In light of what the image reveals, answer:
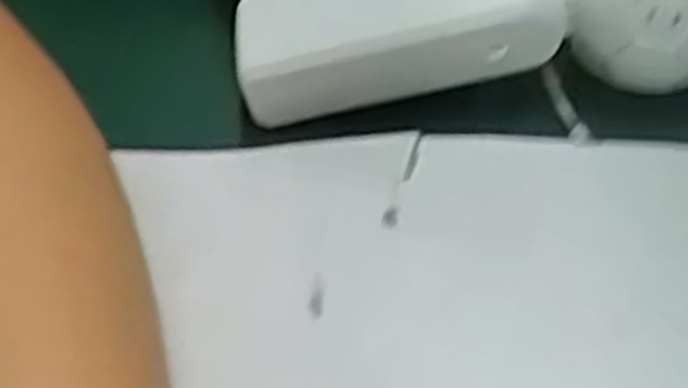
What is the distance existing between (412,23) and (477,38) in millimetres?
21

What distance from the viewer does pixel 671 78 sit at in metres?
0.341

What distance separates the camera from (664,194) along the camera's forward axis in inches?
13.13

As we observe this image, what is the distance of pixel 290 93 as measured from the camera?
0.342 m

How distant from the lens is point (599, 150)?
33.8 centimetres

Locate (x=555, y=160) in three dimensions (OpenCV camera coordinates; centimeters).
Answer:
(6.8, -1.1, 33.6)

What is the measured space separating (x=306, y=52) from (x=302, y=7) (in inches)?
0.82

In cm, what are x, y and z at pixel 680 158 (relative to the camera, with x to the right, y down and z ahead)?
(10.8, -1.1, 33.6)

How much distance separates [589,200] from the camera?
336 millimetres

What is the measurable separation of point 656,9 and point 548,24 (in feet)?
0.108

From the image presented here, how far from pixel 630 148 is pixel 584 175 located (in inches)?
0.69

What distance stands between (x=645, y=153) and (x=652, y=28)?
0.131ft

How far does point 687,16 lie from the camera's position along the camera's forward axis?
12.67 inches

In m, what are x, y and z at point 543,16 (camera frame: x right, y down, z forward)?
(0.062, -0.055, 0.327)

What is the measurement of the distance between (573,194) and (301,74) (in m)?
0.097

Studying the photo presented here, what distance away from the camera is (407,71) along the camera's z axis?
339mm

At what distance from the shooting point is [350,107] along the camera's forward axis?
0.349 metres

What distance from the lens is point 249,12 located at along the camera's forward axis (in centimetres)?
35.4
